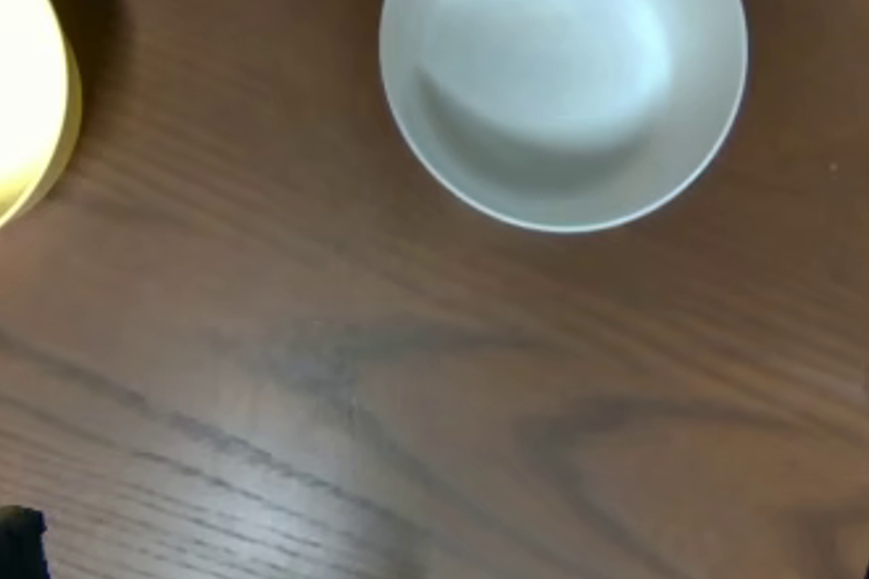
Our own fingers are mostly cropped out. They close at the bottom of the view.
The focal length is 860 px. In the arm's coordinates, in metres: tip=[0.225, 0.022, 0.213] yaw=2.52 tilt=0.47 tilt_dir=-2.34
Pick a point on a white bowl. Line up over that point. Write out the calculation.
White bowl: at (564, 56)
Where the gripper would land: (397, 351)
Offset right in the image: about 0.061 m
Offset up in the image: about 0.110 m
Image right, in the arm's axes = (cos(yaw), sin(yaw)) = (cos(2.52), sin(2.52)) = (-0.813, 0.582)
Image up, in the arm's axes = (-sin(yaw), cos(yaw)) = (-0.582, -0.813)
Move = offset right * image right + offset up * image up = 0.061 * (-0.813, 0.582) + 0.110 * (-0.582, -0.813) = (-0.114, -0.054) m
New position = tip + move = (0.225, 0.022) + (-0.114, -0.054) = (0.111, -0.032) m
Distance to move = sqrt((-0.114)^2 + (-0.054)^2) = 0.126 m
Lined up before the move (within 0.02 m)? 0.126 >= 0.02, so no
